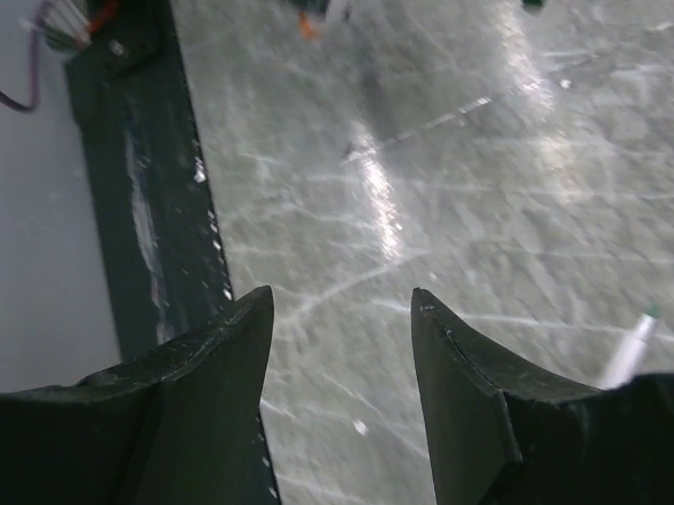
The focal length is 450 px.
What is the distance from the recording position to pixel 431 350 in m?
0.107

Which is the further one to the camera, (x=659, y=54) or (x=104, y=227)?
(x=104, y=227)

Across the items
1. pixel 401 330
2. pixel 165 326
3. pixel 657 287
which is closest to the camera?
pixel 657 287

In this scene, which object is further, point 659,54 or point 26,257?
point 26,257

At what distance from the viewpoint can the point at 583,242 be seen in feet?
0.801

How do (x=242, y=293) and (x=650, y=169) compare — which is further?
(x=242, y=293)

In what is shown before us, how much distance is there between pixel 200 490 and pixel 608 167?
0.252 meters

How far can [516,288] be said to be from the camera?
257 millimetres

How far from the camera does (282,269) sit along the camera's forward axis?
32.2 cm

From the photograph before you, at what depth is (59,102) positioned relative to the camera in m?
0.426

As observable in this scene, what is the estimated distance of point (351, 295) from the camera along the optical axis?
30.0 cm

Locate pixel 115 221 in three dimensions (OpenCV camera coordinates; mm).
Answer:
(-187, -27, 386)

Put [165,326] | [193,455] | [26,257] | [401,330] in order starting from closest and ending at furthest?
[193,455] < [401,330] < [165,326] < [26,257]

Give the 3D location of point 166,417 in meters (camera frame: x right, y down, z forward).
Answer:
(-0.026, 0.025, 0.069)

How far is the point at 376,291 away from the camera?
29.2 centimetres

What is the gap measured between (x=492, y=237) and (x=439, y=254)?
34 millimetres

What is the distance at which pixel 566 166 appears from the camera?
24.9 cm

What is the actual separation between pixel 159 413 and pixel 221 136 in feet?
1.027

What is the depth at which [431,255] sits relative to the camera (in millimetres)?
279

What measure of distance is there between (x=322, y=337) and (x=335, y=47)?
203 mm

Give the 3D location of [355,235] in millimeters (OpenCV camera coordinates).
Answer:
(13, -11, 300)

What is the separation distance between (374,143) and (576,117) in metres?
0.123

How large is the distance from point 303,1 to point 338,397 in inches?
9.19
